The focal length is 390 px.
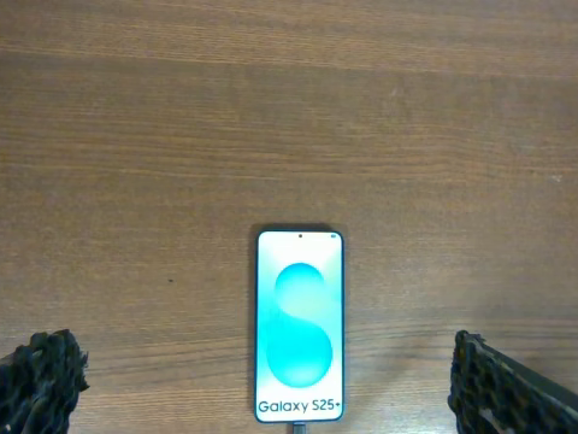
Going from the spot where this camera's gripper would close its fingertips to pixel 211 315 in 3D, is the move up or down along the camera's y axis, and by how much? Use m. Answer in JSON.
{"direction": "down", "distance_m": 0.049}

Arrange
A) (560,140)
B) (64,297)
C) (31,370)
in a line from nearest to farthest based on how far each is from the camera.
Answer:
1. (31,370)
2. (64,297)
3. (560,140)

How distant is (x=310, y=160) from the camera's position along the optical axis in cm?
35.4

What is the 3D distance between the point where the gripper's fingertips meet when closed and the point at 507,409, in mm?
51

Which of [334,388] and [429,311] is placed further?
[429,311]

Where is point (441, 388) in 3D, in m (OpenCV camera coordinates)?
(0.136, 0.154, 0.353)

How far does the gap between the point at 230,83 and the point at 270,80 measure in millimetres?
36

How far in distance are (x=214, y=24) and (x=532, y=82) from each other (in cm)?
31.9

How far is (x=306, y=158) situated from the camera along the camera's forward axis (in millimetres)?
353

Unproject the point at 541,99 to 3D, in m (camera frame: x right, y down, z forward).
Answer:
(0.254, -0.118, 0.400)

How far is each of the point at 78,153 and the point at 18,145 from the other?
0.05m

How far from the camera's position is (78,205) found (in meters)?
0.32

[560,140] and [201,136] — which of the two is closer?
[201,136]

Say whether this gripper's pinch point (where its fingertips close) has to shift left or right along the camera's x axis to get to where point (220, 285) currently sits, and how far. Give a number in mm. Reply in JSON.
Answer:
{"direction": "left", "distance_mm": 53}

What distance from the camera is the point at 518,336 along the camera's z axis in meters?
0.37

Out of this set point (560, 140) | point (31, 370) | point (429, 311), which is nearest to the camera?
point (31, 370)

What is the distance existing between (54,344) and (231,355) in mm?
258

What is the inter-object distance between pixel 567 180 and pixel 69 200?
0.47 m

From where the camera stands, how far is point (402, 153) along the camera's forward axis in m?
0.37

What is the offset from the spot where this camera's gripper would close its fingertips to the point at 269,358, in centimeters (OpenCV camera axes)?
(-1.2, 8.3, 22.7)

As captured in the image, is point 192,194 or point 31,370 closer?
point 31,370

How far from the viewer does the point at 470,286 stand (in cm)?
36.7

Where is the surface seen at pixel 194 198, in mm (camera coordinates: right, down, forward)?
(-81, -16, 334)

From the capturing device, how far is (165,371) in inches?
12.43

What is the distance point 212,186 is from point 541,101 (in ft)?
1.11

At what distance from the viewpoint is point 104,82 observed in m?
0.33

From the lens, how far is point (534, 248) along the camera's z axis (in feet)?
1.25
